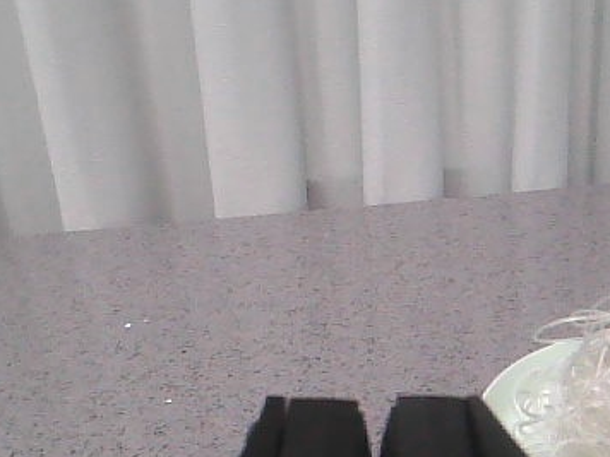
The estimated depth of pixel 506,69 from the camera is 710 millimeters.
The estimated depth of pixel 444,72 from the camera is 721 millimeters.
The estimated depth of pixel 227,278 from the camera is 632 millimeters.
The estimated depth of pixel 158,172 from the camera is 770 millimeters.
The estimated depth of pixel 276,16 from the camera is 697 millimeters.
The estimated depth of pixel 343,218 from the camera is 720 millimeters.
